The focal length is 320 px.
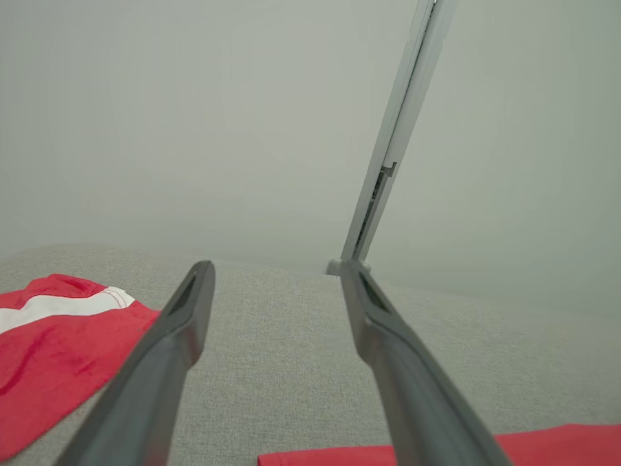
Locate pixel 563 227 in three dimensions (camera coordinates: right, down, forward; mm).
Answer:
(637, -13, 830)

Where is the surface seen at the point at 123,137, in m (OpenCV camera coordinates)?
(-0.389, -0.199, 0.627)

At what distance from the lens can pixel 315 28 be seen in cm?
60.8

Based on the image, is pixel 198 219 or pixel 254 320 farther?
pixel 198 219

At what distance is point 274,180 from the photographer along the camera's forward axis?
0.704m

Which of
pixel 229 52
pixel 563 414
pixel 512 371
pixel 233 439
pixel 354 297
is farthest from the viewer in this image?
pixel 229 52

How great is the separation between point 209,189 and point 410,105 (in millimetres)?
466

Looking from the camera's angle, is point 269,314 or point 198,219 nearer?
point 269,314

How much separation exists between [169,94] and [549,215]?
36.31 inches

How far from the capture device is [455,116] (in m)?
0.704

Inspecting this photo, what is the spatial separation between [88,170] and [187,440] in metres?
0.657

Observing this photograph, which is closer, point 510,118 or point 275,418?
point 275,418

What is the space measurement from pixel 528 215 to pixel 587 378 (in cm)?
53.2

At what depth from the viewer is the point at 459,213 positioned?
0.788 meters

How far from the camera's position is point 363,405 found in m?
0.254

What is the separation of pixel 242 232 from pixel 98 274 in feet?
1.336

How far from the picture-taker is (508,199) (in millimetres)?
787

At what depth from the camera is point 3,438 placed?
0.162 metres

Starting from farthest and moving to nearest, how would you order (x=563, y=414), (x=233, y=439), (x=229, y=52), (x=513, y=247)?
(x=513, y=247) → (x=229, y=52) → (x=563, y=414) → (x=233, y=439)

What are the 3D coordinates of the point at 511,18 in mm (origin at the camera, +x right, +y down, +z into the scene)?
(393, -421, 645)

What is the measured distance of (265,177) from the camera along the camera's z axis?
27.46 inches

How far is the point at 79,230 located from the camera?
2.251 ft

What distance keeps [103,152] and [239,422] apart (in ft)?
2.115
